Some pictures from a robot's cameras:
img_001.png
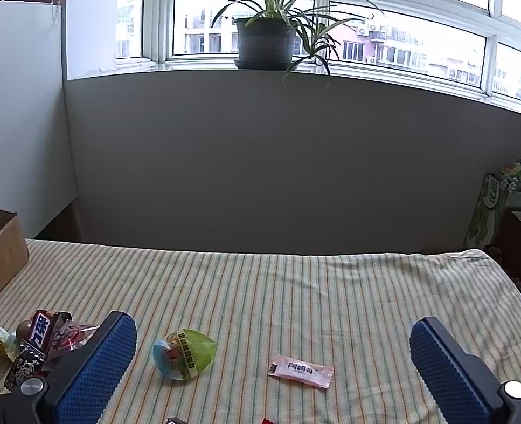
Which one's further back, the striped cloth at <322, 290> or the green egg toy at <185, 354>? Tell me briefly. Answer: The striped cloth is further away.
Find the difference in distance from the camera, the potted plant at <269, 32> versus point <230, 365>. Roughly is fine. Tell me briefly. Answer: 39 cm more distance.
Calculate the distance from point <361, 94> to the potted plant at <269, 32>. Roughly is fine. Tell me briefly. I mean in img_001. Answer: Just about 25 cm.
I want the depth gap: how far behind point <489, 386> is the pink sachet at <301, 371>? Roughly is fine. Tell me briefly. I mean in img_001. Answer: About 18 cm.
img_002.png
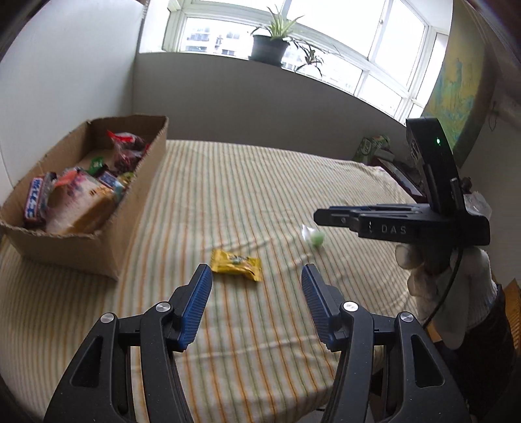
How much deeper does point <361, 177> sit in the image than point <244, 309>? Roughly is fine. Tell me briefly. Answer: by 28 cm
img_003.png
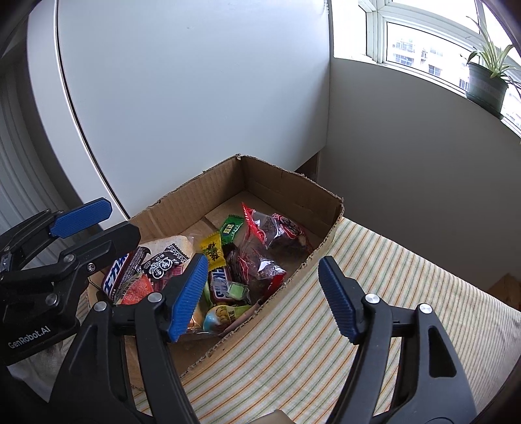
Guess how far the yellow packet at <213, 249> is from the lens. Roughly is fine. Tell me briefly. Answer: The camera is 21 cm from the yellow packet at <213, 249>.
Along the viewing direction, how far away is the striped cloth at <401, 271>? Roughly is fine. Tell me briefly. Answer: Around 18 cm.
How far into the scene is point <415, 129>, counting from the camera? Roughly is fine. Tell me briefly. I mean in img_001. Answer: About 71 cm.
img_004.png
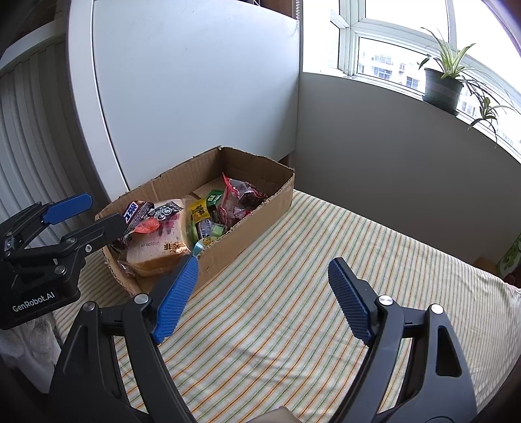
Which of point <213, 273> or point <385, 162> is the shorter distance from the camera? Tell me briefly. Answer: The nearer one is point <213, 273>.
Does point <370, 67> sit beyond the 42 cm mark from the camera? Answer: yes
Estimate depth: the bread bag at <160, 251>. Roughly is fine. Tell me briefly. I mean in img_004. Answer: Looks like 19 cm.
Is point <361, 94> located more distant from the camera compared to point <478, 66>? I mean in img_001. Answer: no
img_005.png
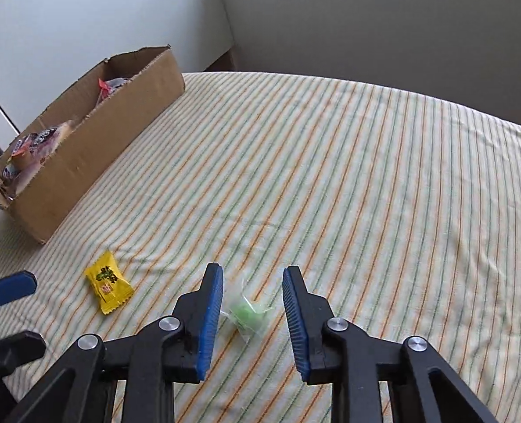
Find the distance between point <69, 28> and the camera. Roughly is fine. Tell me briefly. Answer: I'd estimate 28 cm.
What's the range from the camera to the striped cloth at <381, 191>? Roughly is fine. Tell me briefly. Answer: The striped cloth at <381, 191> sits about 18 cm away.
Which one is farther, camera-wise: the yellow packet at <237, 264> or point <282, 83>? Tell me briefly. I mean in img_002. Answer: It's point <282, 83>.
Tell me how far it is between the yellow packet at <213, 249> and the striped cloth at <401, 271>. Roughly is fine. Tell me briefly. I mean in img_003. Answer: I'd say 22 cm.
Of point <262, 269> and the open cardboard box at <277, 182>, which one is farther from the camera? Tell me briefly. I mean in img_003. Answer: The open cardboard box at <277, 182> is deeper.
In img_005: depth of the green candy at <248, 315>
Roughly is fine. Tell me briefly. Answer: I'd say 14 cm.
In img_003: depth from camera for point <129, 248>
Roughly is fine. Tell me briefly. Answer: Approximately 10 cm.
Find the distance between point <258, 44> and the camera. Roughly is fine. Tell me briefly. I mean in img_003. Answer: Around 27 cm.
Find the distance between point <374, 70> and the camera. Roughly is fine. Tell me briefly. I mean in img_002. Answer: Estimated at 122 cm.
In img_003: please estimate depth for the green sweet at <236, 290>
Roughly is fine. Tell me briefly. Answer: Its depth is about 16 cm.
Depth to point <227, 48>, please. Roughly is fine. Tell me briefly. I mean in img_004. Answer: I'd estimate 32 cm.
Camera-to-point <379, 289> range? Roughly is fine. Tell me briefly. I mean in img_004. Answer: I'd estimate 20 cm.
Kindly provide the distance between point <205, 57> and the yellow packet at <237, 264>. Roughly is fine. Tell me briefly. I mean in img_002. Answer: Around 72 cm, point to point.
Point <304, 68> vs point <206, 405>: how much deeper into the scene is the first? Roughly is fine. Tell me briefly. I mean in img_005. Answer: Around 56 cm deeper.
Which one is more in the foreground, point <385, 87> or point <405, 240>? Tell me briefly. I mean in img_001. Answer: The nearer one is point <385, 87>.
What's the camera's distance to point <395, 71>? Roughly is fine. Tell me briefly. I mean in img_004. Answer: About 85 cm from the camera.
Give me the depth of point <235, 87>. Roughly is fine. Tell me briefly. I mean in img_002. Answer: I'd estimate 63 cm.
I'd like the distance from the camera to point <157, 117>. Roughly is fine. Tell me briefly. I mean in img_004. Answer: It's about 29 cm away.
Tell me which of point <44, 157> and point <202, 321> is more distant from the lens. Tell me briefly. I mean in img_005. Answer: It's point <44, 157>.
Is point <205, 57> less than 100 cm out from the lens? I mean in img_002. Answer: yes
